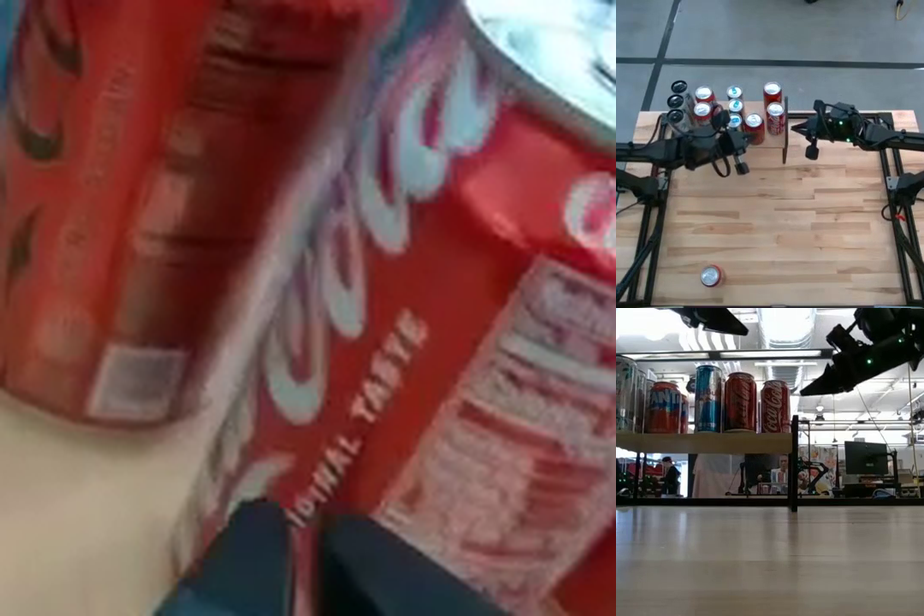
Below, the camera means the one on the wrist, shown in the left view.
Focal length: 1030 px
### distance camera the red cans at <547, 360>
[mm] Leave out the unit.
133

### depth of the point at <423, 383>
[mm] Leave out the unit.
140

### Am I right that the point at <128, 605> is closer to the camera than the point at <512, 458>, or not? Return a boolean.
false

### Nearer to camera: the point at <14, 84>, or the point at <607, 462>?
point at <607, 462>

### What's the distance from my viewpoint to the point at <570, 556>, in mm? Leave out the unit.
165

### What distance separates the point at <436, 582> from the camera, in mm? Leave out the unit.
83

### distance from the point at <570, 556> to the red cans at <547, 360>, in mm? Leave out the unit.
47

